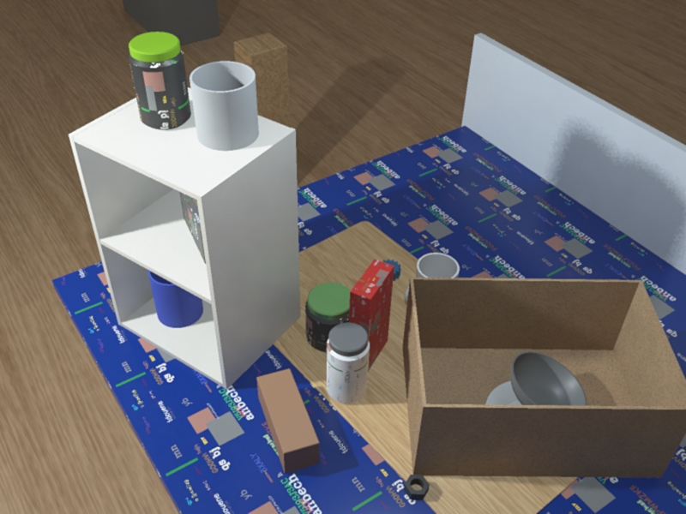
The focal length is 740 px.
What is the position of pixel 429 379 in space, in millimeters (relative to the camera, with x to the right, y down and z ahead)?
(147, 208, 1267)

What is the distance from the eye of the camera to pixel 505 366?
4.237 feet

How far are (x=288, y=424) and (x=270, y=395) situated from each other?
63 millimetres

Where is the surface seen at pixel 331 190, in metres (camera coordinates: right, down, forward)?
(-0.026, -0.150, 1.674)

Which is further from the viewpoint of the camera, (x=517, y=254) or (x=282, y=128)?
(x=517, y=254)

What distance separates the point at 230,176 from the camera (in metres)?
1.016

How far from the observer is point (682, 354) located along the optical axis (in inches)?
52.23

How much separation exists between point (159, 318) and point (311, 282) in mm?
296

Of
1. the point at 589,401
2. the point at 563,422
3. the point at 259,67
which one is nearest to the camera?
the point at 563,422

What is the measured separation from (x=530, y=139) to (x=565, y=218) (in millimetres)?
220

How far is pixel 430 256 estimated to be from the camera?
138.4 centimetres

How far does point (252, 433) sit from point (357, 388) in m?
0.182

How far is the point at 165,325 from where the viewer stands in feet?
4.396

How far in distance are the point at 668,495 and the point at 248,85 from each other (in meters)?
0.862

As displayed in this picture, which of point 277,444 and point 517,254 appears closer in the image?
point 277,444

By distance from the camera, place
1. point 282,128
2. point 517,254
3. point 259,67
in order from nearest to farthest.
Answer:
point 282,128 < point 517,254 < point 259,67

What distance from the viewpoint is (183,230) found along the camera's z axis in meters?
1.236

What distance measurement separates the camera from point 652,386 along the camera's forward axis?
1.161 m

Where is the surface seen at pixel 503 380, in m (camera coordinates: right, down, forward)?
(0.274, 0.211, 1.267)

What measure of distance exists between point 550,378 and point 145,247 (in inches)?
27.63

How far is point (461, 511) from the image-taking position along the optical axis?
108.7 centimetres

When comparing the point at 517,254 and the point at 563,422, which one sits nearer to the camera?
the point at 563,422

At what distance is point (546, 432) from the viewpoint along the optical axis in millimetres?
1056
